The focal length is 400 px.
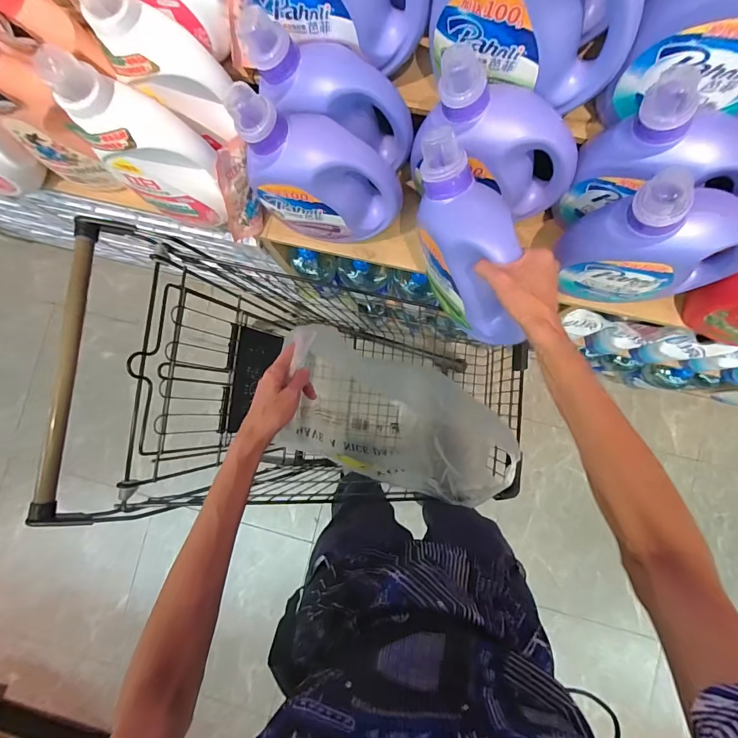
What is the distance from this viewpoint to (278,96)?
0.53m

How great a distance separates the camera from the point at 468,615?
1.312 feet

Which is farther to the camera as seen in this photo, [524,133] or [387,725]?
[524,133]

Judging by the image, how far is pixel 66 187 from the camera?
0.81 metres

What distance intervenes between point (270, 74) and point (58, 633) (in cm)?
198.6

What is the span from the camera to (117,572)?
4.772 feet

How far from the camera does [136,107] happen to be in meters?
0.51

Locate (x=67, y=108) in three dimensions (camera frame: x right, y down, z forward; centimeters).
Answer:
(-37.7, -32.5, 49.4)

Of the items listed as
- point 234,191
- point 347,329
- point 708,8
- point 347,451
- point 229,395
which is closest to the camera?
point 708,8

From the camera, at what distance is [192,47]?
53.3cm

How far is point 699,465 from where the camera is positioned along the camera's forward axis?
1348 millimetres

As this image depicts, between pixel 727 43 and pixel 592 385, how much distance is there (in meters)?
0.40

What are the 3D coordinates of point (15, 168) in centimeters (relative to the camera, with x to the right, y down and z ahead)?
(-67.7, -38.4, 75.8)

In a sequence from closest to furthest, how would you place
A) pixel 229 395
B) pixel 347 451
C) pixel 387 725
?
pixel 387 725 → pixel 229 395 → pixel 347 451

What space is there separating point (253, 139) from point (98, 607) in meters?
1.71

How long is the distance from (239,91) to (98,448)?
1.62 m

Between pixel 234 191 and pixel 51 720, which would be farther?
pixel 51 720

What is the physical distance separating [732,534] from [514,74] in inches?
63.64

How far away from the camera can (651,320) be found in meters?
0.71

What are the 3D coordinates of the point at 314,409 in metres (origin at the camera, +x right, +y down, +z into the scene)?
(-0.140, 0.104, 1.014)

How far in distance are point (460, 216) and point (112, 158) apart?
499 mm

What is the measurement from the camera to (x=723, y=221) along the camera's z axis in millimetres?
487

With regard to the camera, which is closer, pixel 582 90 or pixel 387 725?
pixel 387 725
